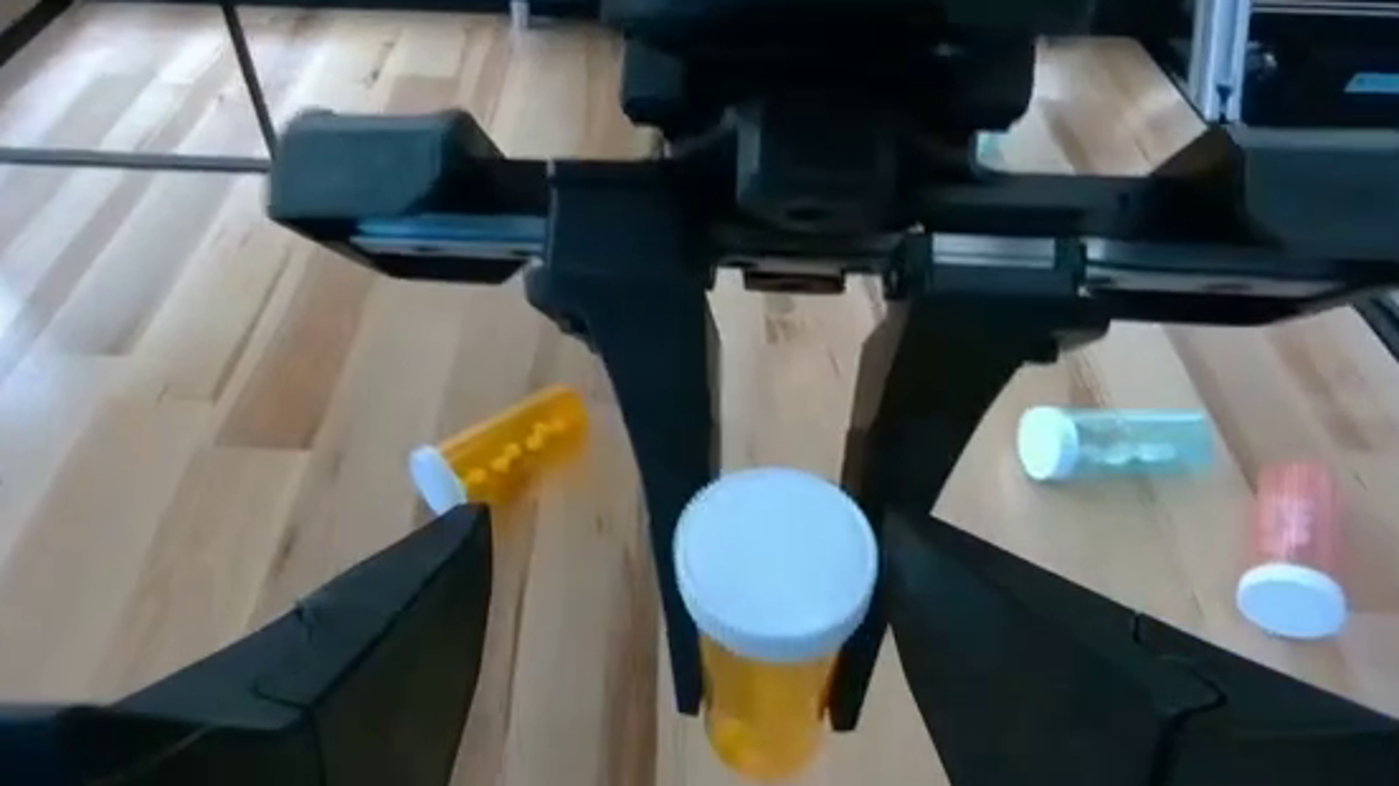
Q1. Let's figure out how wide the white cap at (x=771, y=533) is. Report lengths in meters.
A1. ~0.026 m.

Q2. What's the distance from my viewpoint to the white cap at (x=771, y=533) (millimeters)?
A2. ~111 mm.

